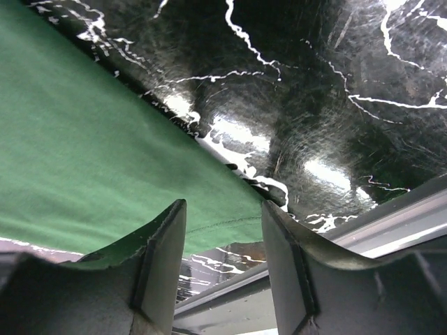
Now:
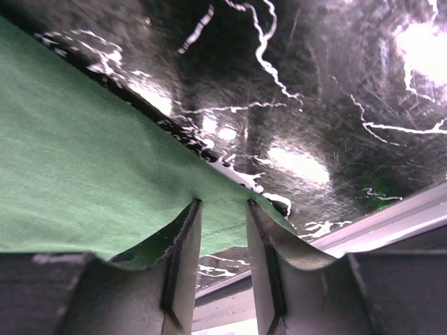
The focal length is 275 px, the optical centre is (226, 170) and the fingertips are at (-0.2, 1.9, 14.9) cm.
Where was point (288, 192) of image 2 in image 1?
[283, 176]
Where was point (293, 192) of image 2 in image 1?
[288, 177]
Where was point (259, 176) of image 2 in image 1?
[250, 156]
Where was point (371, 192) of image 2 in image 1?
[372, 181]
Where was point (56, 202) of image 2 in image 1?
[70, 181]
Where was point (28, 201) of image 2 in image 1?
[47, 177]
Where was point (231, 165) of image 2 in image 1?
[220, 142]
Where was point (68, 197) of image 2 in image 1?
[79, 177]
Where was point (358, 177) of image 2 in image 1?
[355, 161]
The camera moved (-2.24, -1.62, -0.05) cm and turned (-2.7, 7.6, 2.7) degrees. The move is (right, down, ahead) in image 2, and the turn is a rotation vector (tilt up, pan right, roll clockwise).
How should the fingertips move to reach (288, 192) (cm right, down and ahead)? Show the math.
Same point in image 1: (283, 176)
Lens distortion: small
Without the rotation = (283, 176) rotated by (2.7, -7.6, -2.7) degrees = (246, 161)
Parallax in x = 246 - 288 = -42 px
Pixels from centre = 246 - 226 = 20 px
Depth = (focal length * move right - pixels from centre * move ahead) / parallax = (275 * (-2.24) - 20 * (-0.05)) / (-42) = (-616 - (-1)) / (-42) = -615 / (-42) = 14.6 cm
Right of the camera = (x - centre x) * depth / focal length = (288 - 226) * 14.6 / 275 = 3.3 cm
Down from the camera = (y - centre y) * depth / focal length = (192 - 170) * 14.6 / 275 = 1.2 cm
Offset = (right, down, depth) - fingertips = (3.3, 1.2, 14.6) - (-0.2, 1.9, 14.9) = (3.5, -0.7, -0.3) cm
Between the fingers? maybe
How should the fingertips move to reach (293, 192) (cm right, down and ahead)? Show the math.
Same point in image 1: (288, 177)
Lens distortion: small
Without the rotation = (288, 177) rotated by (2.7, -7.6, -2.7) degrees = (251, 162)
Parallax in x = 251 - 293 = -42 px
Pixels from centre = 251 - 226 = 25 px
Depth = (focal length * move right - pixels from centre * move ahead) / parallax = (275 * (-2.24) - 25 * (-0.05)) / (-42) = (-616 - (-1.25)) / (-42) = -614.75 / (-42) = 14.6 cm
Right of the camera = (x - centre x) * depth / focal length = (293 - 226) * 14.6 / 275 = 3.6 cm
Down from the camera = (y - centre y) * depth / focal length = (192 - 170) * 14.6 / 275 = 1.2 cm
Offset = (right, down, depth) - fingertips = (3.6, 1.2, 14.6) - (-0.2, 1.9, 14.9) = (3.8, -0.7, -0.3) cm
Between the fingers? maybe
